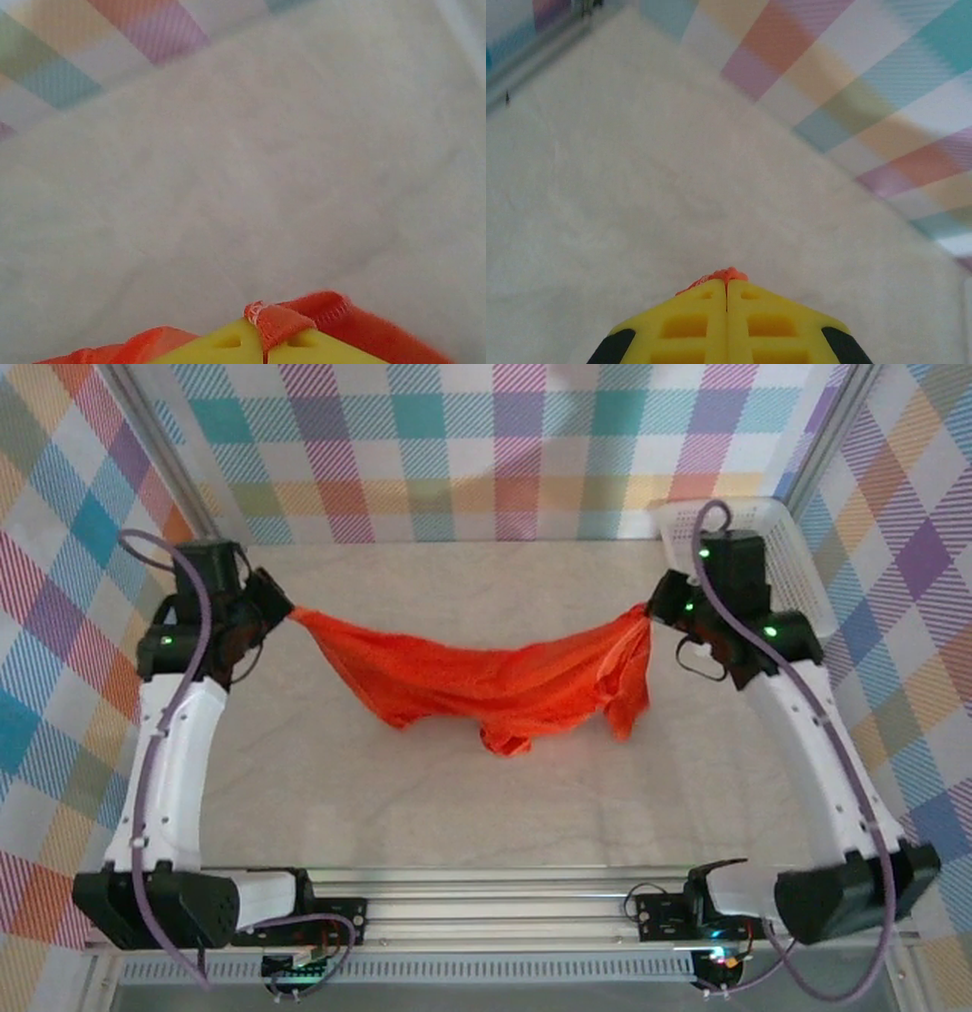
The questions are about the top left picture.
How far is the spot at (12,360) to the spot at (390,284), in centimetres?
44.8 centimetres
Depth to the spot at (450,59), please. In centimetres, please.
41.6 centimetres
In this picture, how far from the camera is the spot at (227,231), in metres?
0.459 metres
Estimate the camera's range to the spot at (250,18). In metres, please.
0.547 metres
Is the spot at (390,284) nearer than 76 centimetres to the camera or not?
Yes
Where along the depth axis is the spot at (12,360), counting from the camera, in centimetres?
52.7 centimetres
